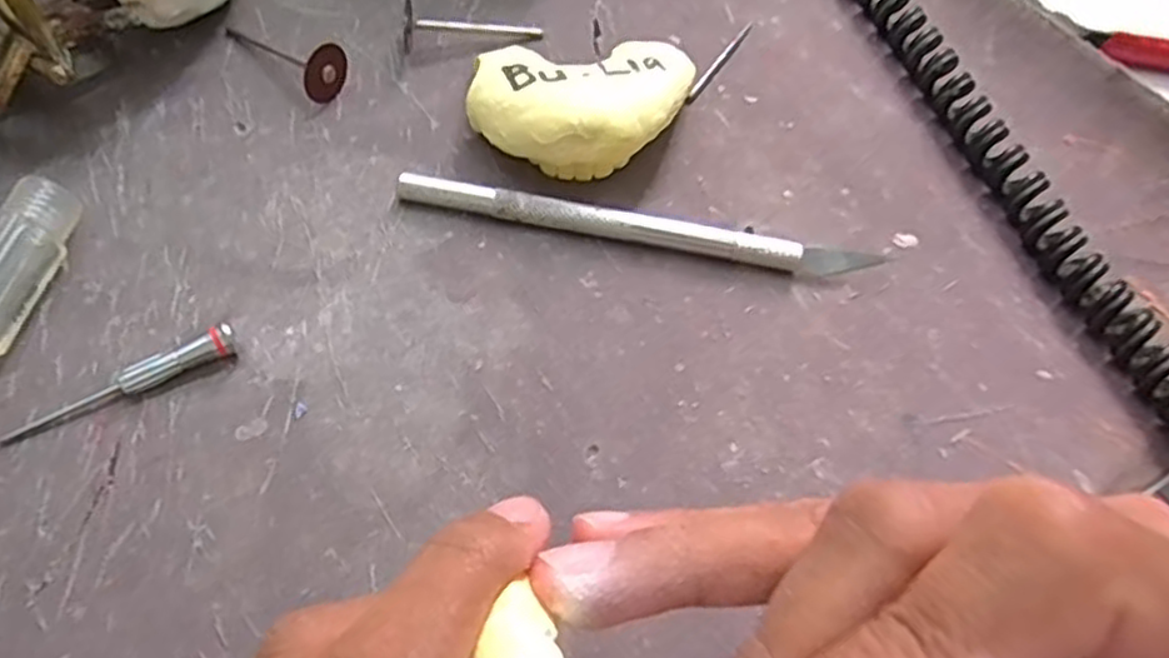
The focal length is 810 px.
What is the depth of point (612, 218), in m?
0.228
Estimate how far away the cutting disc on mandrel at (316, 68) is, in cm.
25.8
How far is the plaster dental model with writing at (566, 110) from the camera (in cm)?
23.8
